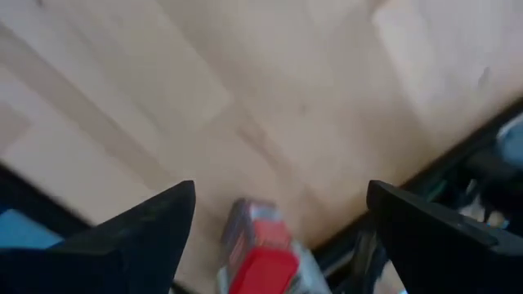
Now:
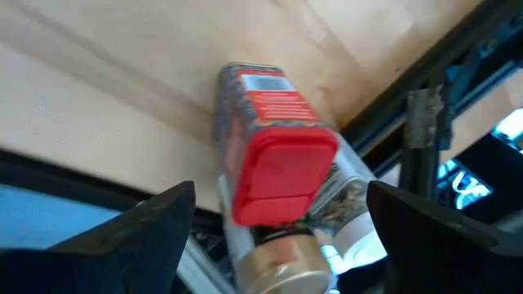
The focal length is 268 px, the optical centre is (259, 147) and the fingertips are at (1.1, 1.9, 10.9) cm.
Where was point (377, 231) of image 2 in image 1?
out of view
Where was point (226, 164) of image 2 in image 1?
[229, 260]
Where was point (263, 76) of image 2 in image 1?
[263, 207]
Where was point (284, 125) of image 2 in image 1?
[270, 245]
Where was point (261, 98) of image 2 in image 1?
[259, 224]
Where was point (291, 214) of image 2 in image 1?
out of view
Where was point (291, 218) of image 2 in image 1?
out of view
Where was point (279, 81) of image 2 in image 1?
[272, 212]
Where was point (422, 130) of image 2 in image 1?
[363, 262]
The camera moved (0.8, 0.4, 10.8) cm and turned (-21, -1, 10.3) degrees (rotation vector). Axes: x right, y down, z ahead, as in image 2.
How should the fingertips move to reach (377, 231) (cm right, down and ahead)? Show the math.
In image 1: out of view, so can't triangulate
Estimated depth: about 10.7 cm
Right of the camera = (x - centre x) * depth / focal length = (377 - 259) * 10.7 / 268 = 4.7 cm
Down from the camera = (y - centre y) * depth / focal length = (231 - 147) * 10.7 / 268 = 3.4 cm
From the fingertips = (right, down, depth) - fingertips = (4.7, 3.4, 10.7) - (1.1, 1.9, 10.9) = (3.6, 1.5, -0.2) cm
Between the fingers? maybe
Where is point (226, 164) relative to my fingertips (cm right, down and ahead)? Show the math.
In image 1: (229, 260)
Lens distortion: small
Without the rotation = (229, 260) rotated by (21, 1, -10.3) degrees = (247, 159)
Disparity in x = 247 - 226 = 21 px
Pixels from centre = 247 - 259 = -12 px
Depth = (focal length * move right - pixels from centre * move ahead) / disparity = (268 * 0.8 - (-12) * 10.8) / 21 = (214.4 - (-129.6)) / 21 = 344 / 21 = 16.4 cm
Right of the camera = (x - centre x) * depth / focal length = (226 - 259) * 16.4 / 268 = -2.0 cm
Down from the camera = (y - centre y) * depth / focal length = (164 - 147) * 16.4 / 268 = 1.0 cm
From the fingertips = (right, down, depth) - fingertips = (-2.0, 1.0, 16.4) - (1.1, 1.9, 10.9) = (-3.1, -0.9, 5.5) cm
Between the fingers? no
